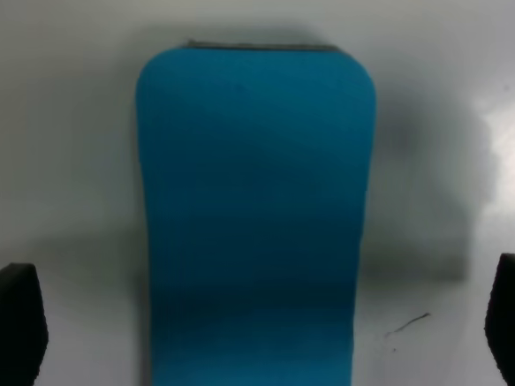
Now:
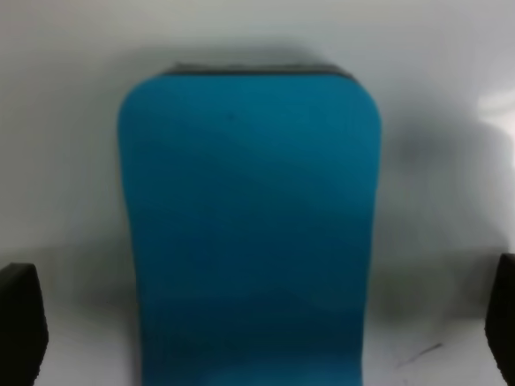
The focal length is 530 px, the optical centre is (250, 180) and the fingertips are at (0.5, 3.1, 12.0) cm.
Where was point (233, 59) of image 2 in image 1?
[241, 37]
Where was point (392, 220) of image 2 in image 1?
[380, 205]
